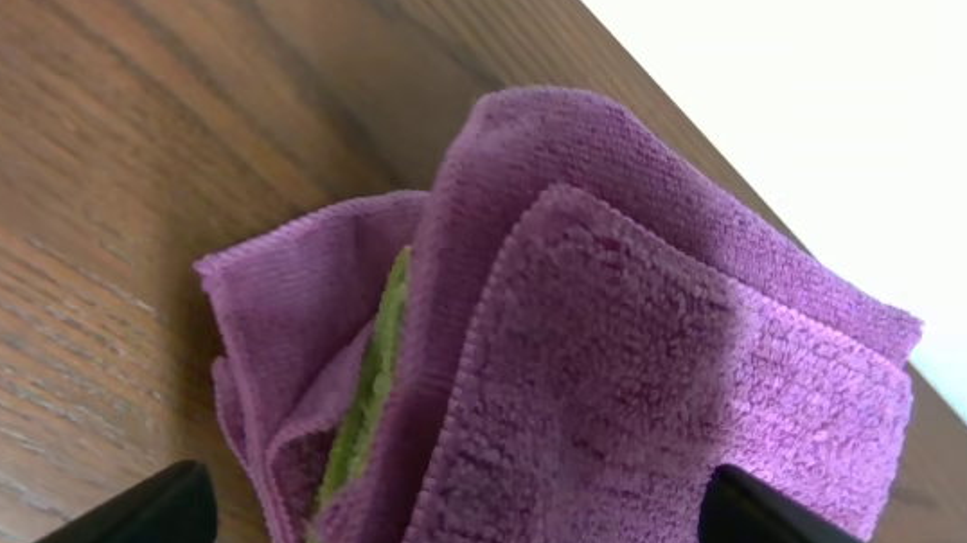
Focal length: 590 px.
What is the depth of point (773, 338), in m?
0.132
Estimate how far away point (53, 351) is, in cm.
15.2
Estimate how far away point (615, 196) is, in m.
0.122
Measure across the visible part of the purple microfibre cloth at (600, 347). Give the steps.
Real size ≈ 17.9 cm
Endpoints: (225, 347), (912, 347)
Size in pixels = 912 - 225 = 687 px
